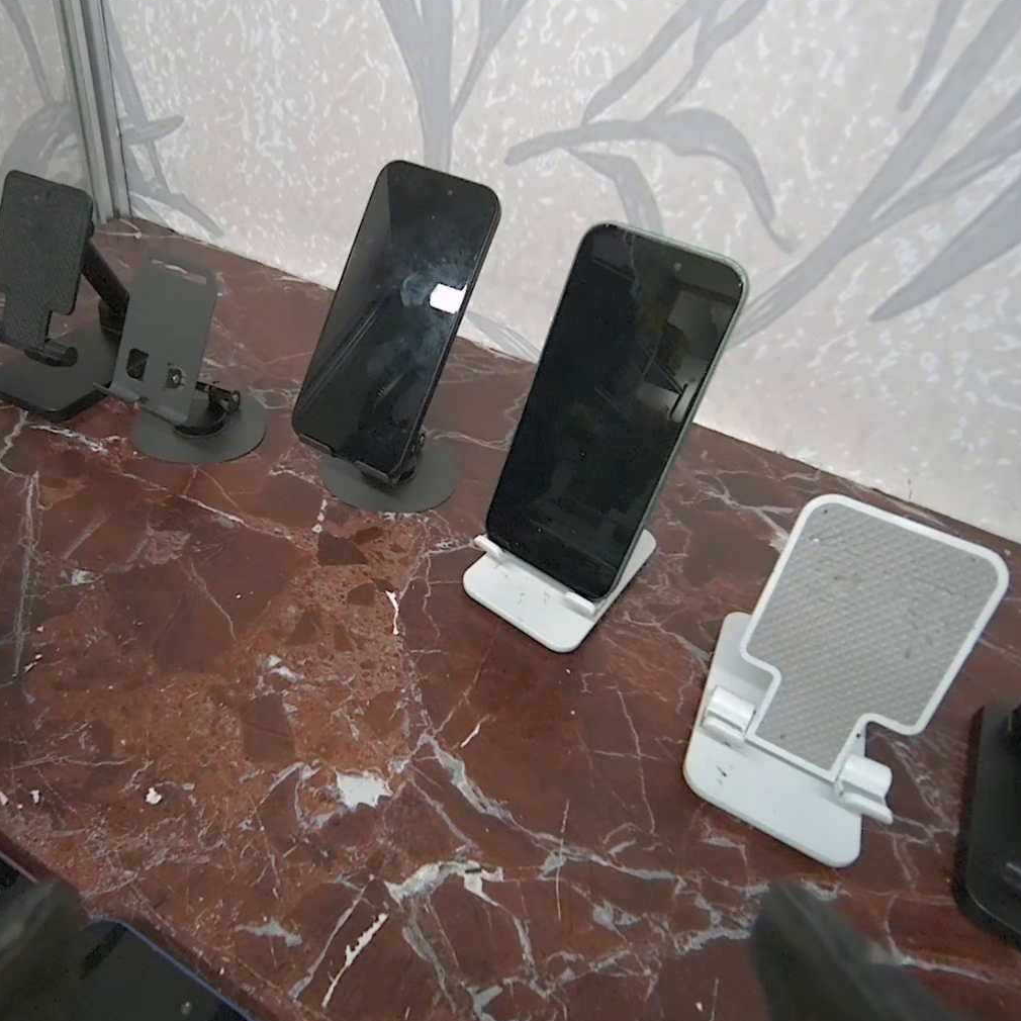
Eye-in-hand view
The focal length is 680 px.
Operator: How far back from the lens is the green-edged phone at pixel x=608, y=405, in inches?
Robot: I'd say 11.7 in.
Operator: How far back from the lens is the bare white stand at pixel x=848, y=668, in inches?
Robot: I'd say 10.1 in.
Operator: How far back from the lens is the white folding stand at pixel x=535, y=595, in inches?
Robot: I'd say 13.4 in.
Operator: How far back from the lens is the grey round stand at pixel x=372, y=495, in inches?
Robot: I'd say 15.9 in.
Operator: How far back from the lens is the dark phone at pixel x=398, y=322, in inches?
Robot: I'd say 14.2 in.
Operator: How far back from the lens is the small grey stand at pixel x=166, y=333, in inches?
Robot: I'd say 15.2 in.
